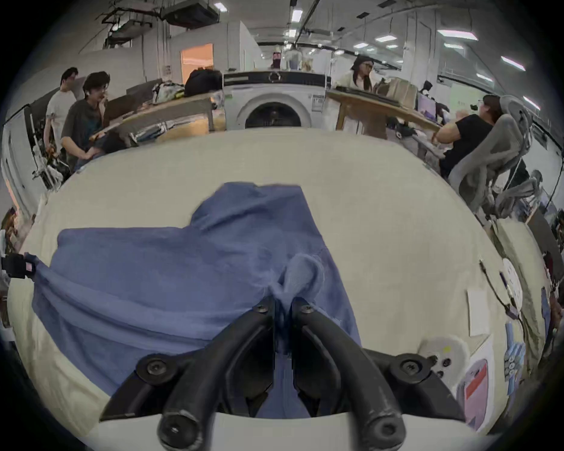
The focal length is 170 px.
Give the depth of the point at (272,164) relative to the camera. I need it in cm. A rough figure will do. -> That's 39 centimetres.
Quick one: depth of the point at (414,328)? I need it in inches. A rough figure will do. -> I'd estimate 6 inches.
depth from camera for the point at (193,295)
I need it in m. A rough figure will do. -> Depth: 0.16 metres.
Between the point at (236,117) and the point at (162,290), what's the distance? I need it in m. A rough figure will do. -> Straight line: 1.01 metres.
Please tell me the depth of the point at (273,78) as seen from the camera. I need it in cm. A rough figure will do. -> It's roughly 70 centimetres from the lens.
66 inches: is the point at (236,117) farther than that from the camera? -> No
